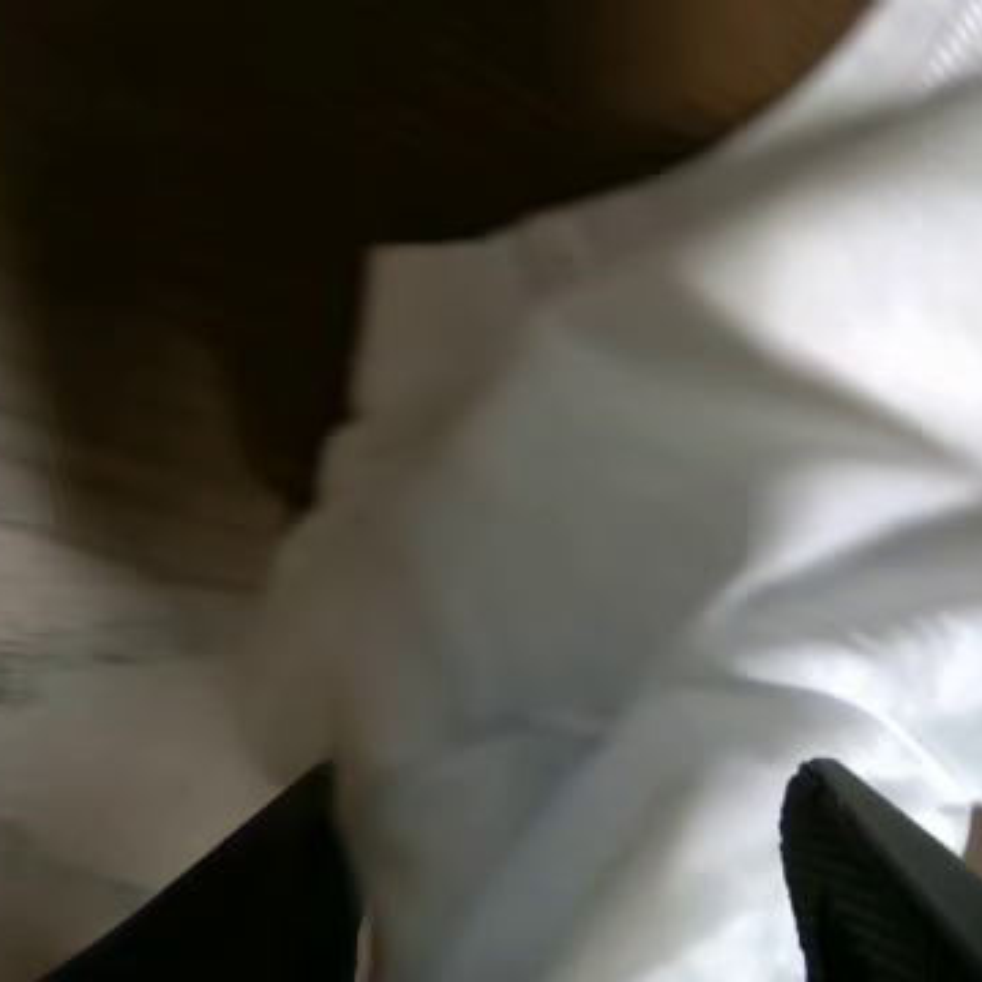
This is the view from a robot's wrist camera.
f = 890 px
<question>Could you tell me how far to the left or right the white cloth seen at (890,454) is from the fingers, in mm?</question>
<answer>Right by 66 mm.</answer>
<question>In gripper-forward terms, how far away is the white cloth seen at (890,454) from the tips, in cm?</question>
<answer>10.1 cm.</answer>
